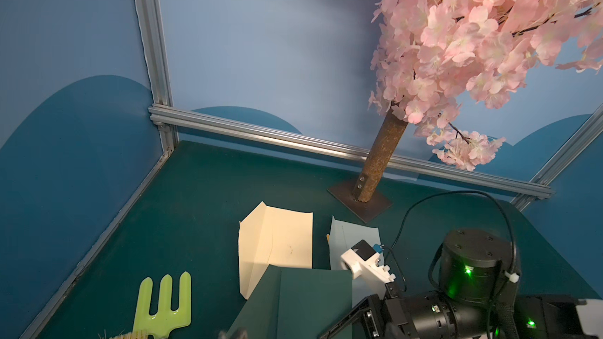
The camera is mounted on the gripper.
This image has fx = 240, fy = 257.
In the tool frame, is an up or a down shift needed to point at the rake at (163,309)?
down
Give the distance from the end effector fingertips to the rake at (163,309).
roughly 349 mm
